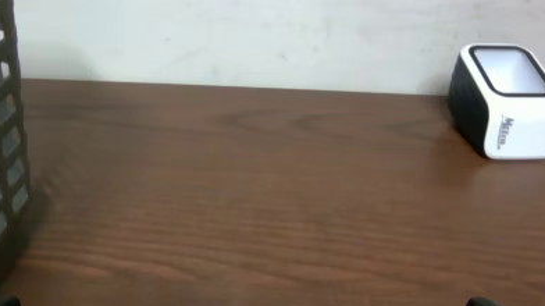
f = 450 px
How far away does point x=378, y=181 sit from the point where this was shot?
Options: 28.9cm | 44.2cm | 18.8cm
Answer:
44.2cm
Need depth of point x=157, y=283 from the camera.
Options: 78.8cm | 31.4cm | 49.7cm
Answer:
31.4cm
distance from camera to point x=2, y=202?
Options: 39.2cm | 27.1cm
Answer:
27.1cm
